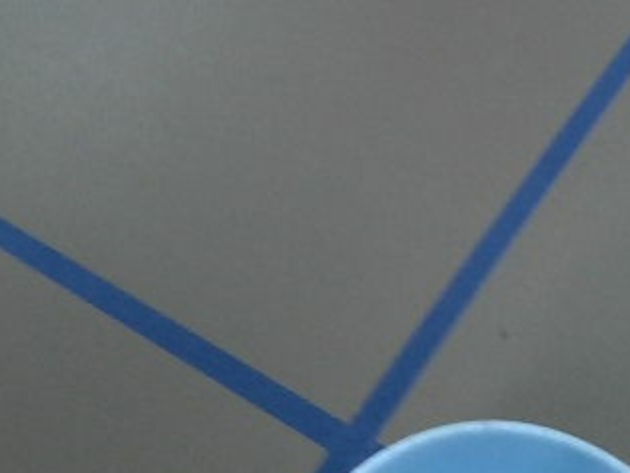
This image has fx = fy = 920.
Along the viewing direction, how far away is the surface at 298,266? The camera is 32.4 cm from the surface at 298,266.
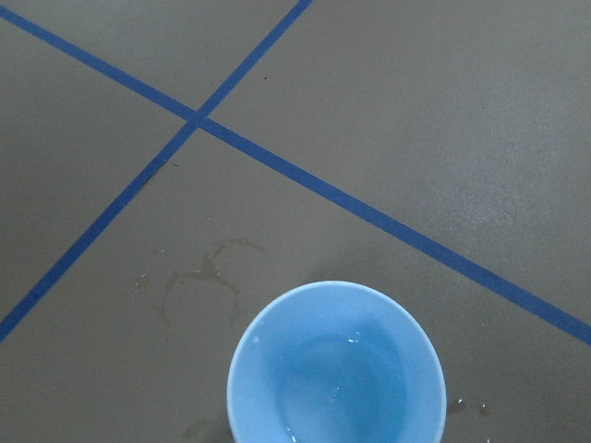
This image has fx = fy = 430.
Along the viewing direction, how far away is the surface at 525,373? The camera is 22.1 cm from the surface at 525,373.
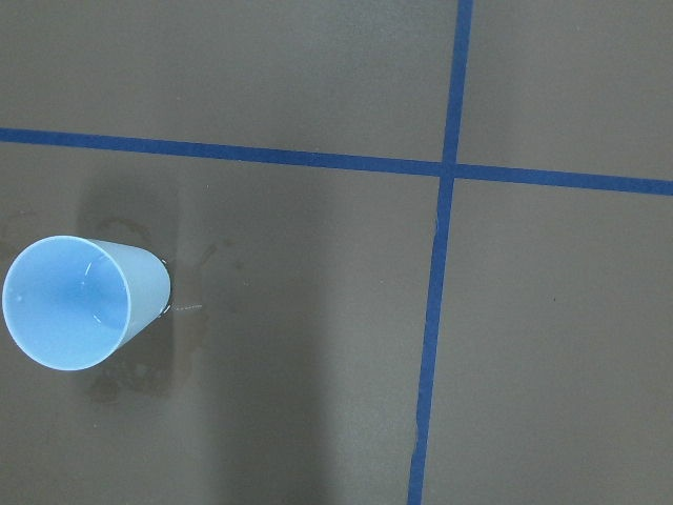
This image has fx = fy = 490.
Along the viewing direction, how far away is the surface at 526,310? The camera is 34.7 cm from the surface at 526,310.
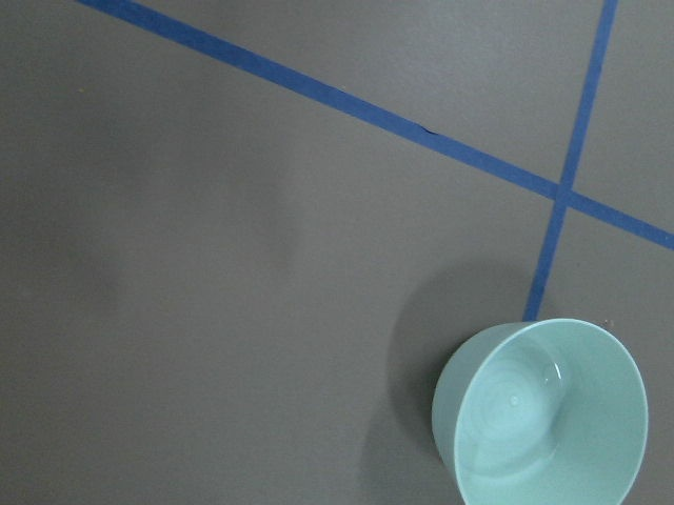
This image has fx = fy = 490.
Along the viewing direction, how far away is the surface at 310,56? The camera is 25.2 cm from the surface at 310,56.
